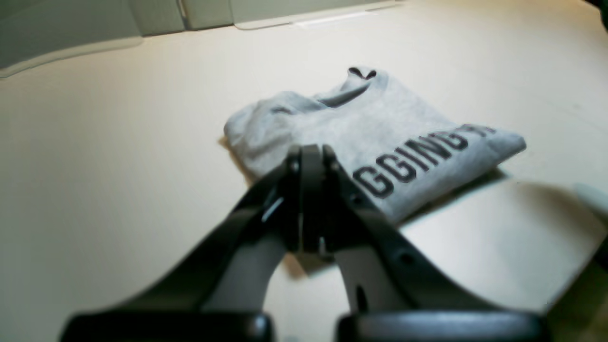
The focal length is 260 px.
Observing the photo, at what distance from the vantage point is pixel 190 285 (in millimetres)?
54

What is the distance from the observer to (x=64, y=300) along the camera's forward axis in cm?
15.4
